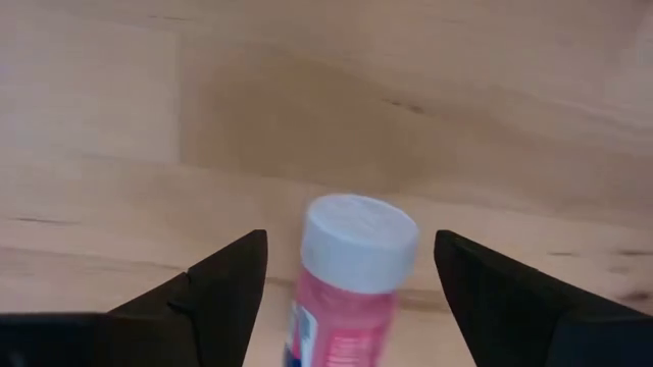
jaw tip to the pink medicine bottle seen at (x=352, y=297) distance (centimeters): 2.4
